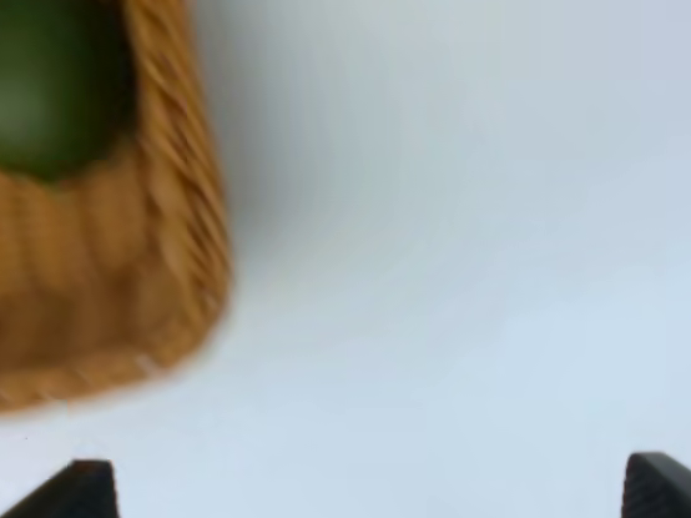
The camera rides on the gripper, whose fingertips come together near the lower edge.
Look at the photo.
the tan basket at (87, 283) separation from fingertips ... 19cm
